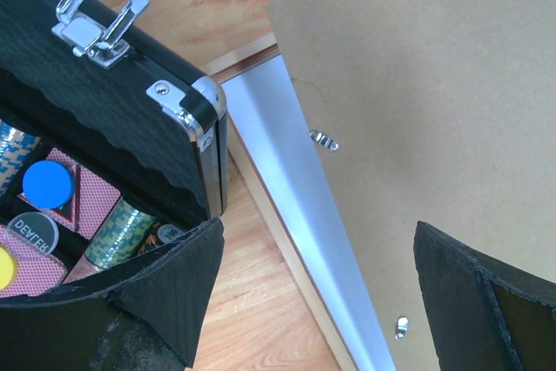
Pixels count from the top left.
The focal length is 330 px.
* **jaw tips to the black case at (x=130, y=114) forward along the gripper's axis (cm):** 9.9
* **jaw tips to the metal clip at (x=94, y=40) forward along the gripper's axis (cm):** 5.4
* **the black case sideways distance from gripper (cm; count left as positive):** 12.7
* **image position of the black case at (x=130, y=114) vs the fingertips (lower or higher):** higher
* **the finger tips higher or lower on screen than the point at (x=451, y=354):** higher
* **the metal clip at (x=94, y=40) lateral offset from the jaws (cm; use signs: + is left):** 9.3
